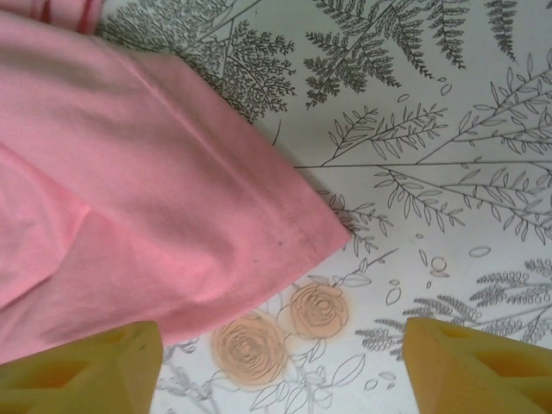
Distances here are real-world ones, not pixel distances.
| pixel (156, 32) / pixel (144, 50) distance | 0.01 metres |
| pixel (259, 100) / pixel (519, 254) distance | 0.13 metres |
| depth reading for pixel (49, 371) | 0.07 metres |
